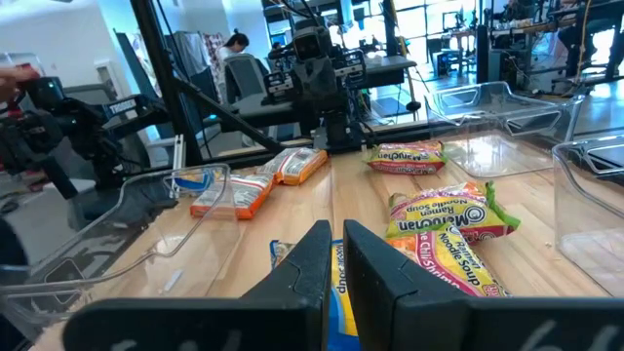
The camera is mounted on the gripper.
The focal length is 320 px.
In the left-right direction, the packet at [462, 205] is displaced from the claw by 17 centimeters to the right.
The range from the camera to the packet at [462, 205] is 37 centimeters.
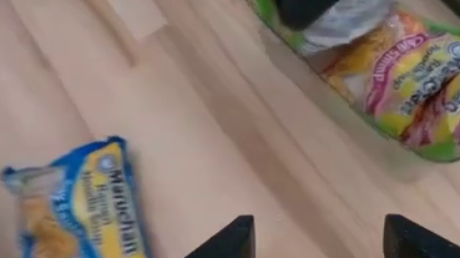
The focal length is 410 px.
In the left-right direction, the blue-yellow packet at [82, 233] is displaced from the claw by 19 centimeters to the left.
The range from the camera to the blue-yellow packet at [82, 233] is 35 centimeters.
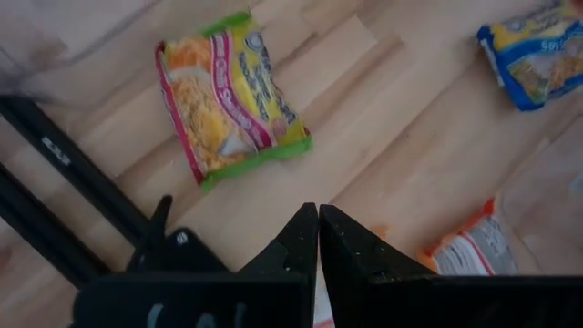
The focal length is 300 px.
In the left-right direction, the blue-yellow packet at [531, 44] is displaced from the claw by 26 centimeters to the right.
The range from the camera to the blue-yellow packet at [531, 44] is 33 centimeters.
